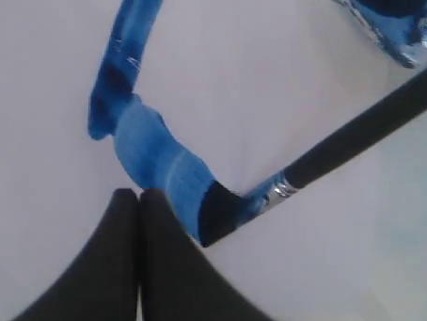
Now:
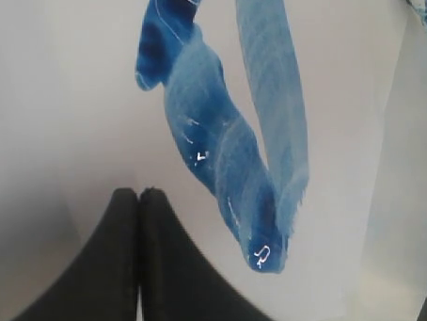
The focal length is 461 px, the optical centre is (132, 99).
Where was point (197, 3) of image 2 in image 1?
[134, 81]
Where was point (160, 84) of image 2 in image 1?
[109, 135]
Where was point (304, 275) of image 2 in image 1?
[287, 278]
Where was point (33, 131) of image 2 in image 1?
[18, 170]
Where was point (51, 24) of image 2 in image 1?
[24, 109]
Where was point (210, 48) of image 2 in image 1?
[149, 107]
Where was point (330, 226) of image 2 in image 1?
[315, 238]
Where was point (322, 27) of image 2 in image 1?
[269, 77]
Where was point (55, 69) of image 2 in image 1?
[29, 134]
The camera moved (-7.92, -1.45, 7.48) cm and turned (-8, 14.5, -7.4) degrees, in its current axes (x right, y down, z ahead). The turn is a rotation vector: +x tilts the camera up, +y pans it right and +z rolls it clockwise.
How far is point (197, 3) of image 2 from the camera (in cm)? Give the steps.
In image 1: (134, 81)
Lens distortion: small
Corrected for the turn = (134, 81) rotated by (8, -14.5, 7.4) degrees = (21, 7)
Disparity in x = 21 - 197 = -176 px
Pixels from centre = 21 - 132 = -111 px
Depth = (focal length * move right - pixels from centre * move ahead) / disparity = (461 * (-7.92) - (-111) * 7.48) / (-176) = (-3651.12 - (-830.28)) / (-176) = -2820.84 / (-176) = 16.0 cm
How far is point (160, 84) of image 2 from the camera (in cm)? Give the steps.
In image 1: (109, 135)
Lens distortion: small
Corrected for the turn = (109, 135) rotated by (8, -14.5, 7.4) degrees = (-12, 59)
Disparity in x = -12 - 160 = -172 px
Pixels from centre = -12 - 132 = -144 px
Depth = (focal length * move right - pixels from centre * move ahead) / disparity = (461 * (-7.92) - (-144) * 7.48) / (-172) = (-3651.12 - (-1077.12)) / (-172) = -2574 / (-172) = 15.0 cm
